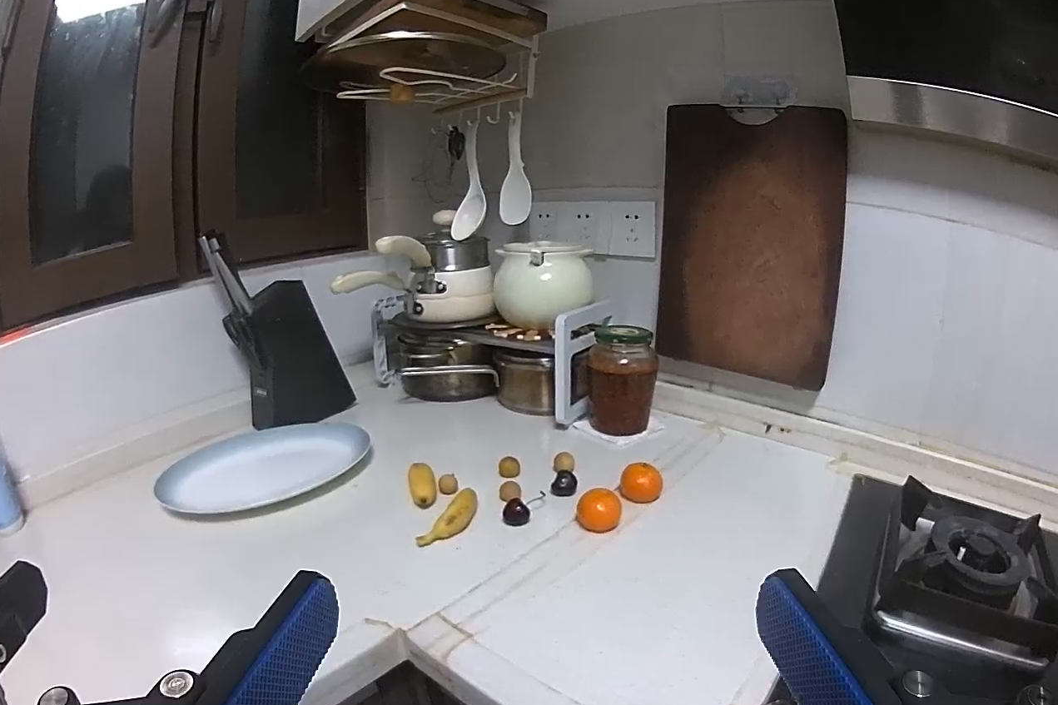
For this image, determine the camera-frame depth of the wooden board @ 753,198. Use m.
0.619 meters

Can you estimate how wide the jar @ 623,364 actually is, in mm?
92 millimeters

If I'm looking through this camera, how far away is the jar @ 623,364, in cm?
69.4 centimeters

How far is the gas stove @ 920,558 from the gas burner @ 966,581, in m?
0.064 meters

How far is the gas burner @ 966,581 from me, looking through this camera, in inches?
13.0 inches

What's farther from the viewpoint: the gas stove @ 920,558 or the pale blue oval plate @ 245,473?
the pale blue oval plate

